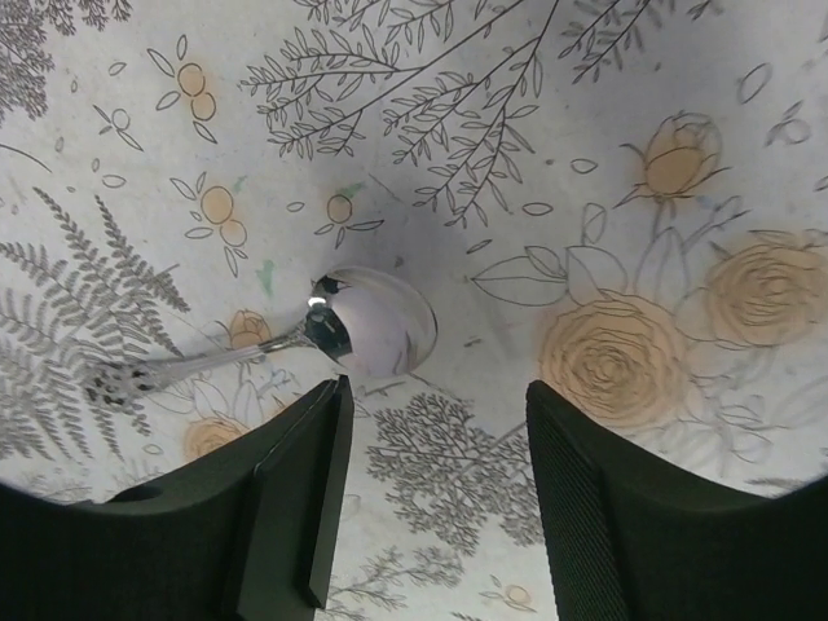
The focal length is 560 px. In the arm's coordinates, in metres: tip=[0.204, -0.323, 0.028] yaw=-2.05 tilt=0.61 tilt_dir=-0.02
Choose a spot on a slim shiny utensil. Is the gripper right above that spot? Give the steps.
Slim shiny utensil: at (366, 324)
Spot straight below the gripper: (454, 359)
Gap right in the image ≈ -0.023 m
Gap up in the image ≈ 0.013 m
Image right, in the arm's axes = (cos(yaw), sin(yaw)) = (cos(-2.05), sin(-2.05)) = (-0.461, -0.887)
Image up, in the arm's axes = (-sin(yaw), cos(yaw)) = (0.887, -0.461)
Move = gap right * image right + gap up * image up = -0.023 * (-0.461, -0.887) + 0.013 * (0.887, -0.461) = (0.022, 0.014) m
Target = tip + move = (0.204, -0.323) + (0.022, 0.014) = (0.226, -0.309) m
Distance to move = sqrt(0.022^2 + 0.014^2) = 0.026 m
Lined up (within 0.02 m)? 0.026 >= 0.02, so no
